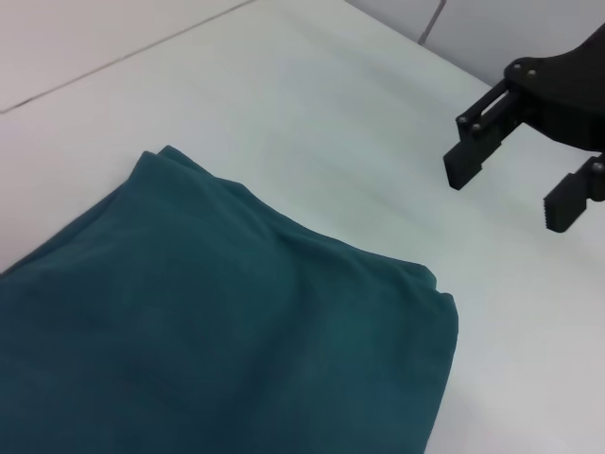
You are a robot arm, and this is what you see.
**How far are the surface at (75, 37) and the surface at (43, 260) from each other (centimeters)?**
25

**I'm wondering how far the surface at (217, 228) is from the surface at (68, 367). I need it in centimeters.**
14

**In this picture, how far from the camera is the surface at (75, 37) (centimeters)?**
49

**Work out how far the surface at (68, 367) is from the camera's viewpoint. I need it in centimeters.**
30

